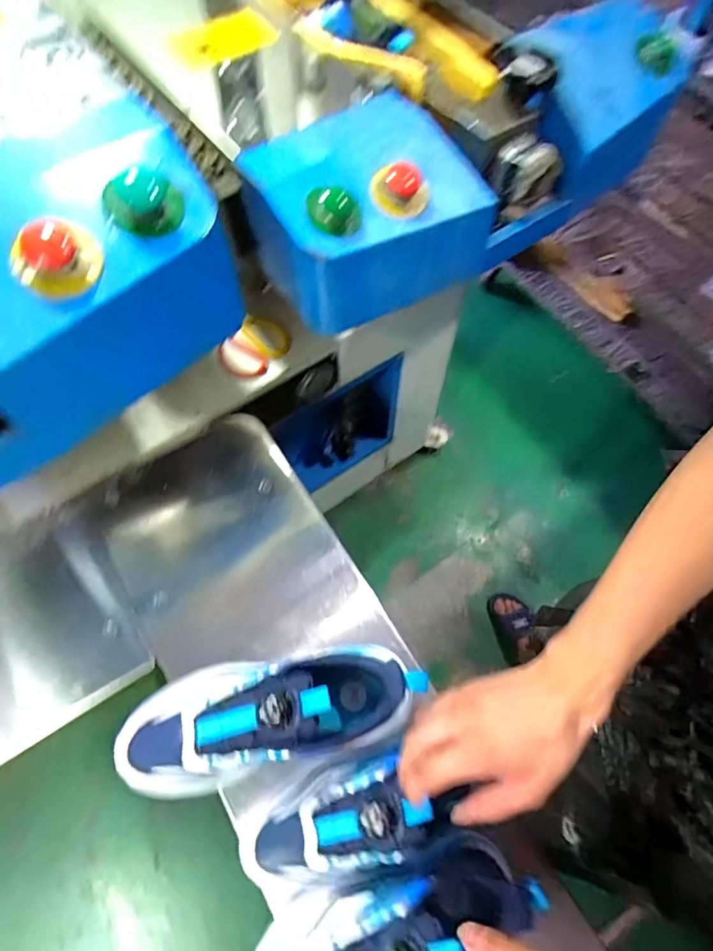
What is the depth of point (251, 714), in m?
0.41
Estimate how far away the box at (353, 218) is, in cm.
56.7
